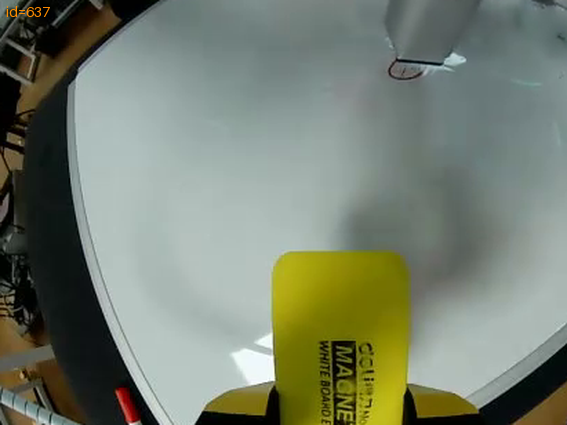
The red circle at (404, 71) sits 8.3 inches from the camera.
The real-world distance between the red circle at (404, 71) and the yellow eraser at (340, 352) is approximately 8.9 inches.
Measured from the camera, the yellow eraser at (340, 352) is 3.3 inches away.
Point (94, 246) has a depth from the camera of 10.0 inches.
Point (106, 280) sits 9.6 inches from the camera.
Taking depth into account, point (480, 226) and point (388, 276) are 5.4 inches apart.
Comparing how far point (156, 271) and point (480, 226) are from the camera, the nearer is point (480, 226).
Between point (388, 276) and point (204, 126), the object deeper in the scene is point (204, 126).
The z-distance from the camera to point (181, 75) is 10.3 inches.
